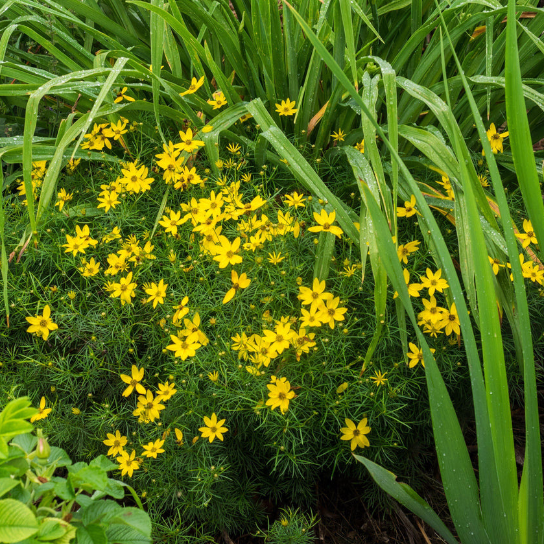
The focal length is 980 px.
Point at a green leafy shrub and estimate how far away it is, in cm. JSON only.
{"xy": [189, 330], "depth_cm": 109.6}
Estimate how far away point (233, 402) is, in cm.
110.7
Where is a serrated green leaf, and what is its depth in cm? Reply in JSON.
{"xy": [7, 522], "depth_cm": 75.4}
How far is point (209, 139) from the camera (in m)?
1.214
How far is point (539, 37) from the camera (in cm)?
135.3
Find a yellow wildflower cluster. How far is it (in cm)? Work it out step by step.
Pixel: (107, 133)
Edges: (83, 148), (131, 99)
Apparent size = √((131 − 83)² + (148 − 99)²) = 69 px
Physical size ≈ 9.1 cm
Depth = focal length × physical size / apparent size = 980 × 9.1 / 69 = 129.2 cm
